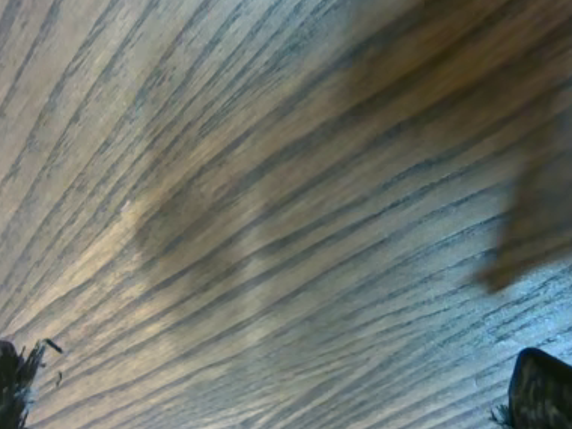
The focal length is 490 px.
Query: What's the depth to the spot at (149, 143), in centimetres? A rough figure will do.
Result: ~12 centimetres
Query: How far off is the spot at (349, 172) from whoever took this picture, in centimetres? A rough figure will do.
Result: ~11 centimetres
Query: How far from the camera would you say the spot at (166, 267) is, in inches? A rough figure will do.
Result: ~5 inches
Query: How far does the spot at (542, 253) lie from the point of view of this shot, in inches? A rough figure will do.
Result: ~4 inches
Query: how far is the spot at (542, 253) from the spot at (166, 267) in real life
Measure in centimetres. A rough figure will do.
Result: ~9 centimetres
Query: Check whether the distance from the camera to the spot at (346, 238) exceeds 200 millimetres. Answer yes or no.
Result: No
